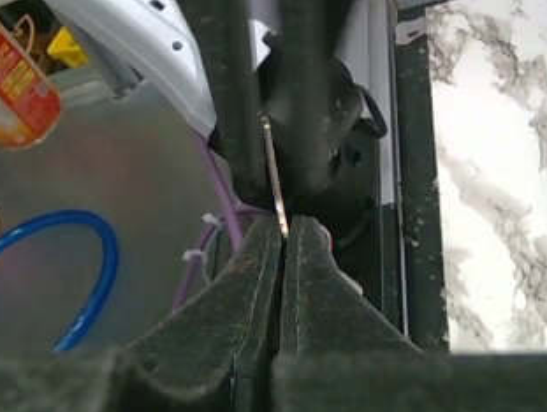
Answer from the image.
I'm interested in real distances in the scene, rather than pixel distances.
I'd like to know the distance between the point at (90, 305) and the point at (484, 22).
15.7 inches

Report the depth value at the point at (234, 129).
5.5 inches

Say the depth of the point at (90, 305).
21.4 inches

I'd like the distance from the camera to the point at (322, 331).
3.4 inches

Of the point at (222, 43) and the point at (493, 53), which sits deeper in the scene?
The point at (493, 53)

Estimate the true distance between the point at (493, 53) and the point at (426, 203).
6.1 inches

